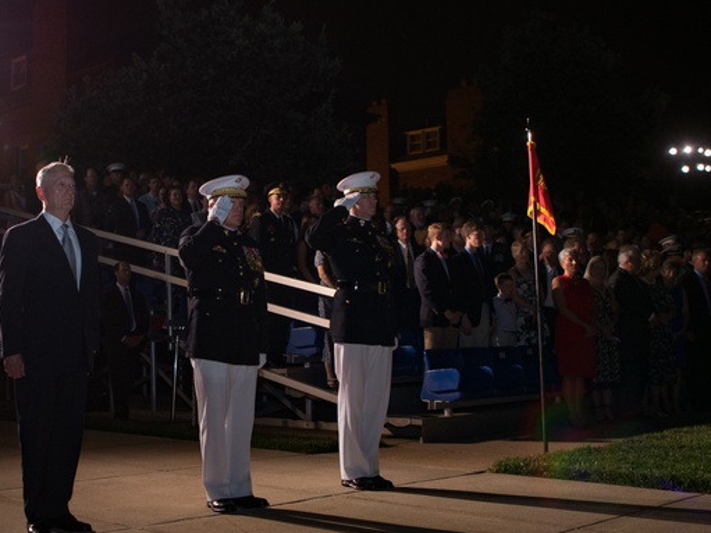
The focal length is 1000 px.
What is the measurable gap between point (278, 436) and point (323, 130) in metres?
16.7

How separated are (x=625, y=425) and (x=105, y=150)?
55.9 feet

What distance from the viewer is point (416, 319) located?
1272 centimetres

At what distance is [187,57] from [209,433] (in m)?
20.7

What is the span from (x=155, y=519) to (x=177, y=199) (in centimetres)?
952

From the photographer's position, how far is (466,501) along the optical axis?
676 cm

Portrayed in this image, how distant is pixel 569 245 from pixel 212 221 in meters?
6.82

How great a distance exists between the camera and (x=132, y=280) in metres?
13.8

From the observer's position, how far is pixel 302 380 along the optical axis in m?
11.2

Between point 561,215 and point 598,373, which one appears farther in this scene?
point 561,215

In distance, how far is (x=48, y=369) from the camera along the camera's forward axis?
568cm

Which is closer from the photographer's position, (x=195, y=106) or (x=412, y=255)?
(x=412, y=255)

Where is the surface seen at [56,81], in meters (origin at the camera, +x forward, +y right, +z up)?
(36.52, -11.14, 6.91)

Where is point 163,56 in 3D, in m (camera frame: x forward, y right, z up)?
(29.31, -5.68, 6.23)

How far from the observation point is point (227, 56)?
83.9 feet

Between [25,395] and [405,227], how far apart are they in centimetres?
772

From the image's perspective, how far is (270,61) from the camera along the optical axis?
25.9 m

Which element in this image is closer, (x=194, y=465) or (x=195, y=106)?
(x=194, y=465)

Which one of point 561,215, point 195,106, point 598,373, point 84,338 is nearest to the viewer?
point 84,338

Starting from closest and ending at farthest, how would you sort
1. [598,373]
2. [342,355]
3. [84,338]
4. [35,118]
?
[84,338]
[342,355]
[598,373]
[35,118]

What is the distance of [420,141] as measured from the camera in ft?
210

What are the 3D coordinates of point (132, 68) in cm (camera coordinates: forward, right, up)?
(2596, -585, 520)

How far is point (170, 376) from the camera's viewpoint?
1303cm
